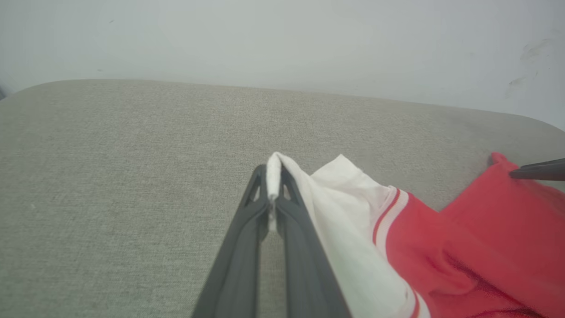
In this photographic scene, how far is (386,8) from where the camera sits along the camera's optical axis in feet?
1.566

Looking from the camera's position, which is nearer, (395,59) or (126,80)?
(126,80)

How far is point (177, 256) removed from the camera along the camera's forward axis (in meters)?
0.168

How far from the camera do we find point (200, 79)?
55.6cm

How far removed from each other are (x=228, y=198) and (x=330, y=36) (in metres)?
0.465

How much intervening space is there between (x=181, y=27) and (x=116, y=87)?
21.6cm

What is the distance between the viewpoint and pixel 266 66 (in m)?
0.546

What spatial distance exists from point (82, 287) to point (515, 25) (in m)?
0.909

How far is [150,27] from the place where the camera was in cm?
47.3

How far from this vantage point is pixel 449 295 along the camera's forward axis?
0.168m

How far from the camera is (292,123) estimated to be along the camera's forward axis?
313 mm

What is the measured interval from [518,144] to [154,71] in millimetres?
748

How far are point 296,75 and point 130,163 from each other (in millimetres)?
445

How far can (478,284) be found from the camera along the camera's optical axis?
0.175 meters

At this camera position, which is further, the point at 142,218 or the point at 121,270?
the point at 142,218

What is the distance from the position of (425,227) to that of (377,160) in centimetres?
9.9

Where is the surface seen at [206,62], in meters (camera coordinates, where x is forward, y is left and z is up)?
(0.532, 0.180, 0.231)

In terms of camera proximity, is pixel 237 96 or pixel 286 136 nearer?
pixel 286 136

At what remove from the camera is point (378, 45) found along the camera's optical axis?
1.740 feet

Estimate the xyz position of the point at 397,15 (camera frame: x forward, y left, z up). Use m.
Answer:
(0.488, -0.258, 0.323)

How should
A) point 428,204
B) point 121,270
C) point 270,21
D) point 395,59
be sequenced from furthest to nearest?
point 395,59, point 270,21, point 428,204, point 121,270

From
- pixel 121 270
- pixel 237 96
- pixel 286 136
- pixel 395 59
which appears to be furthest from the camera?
pixel 395 59

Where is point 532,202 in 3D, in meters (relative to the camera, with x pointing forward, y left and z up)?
(0.251, -0.293, -0.052)
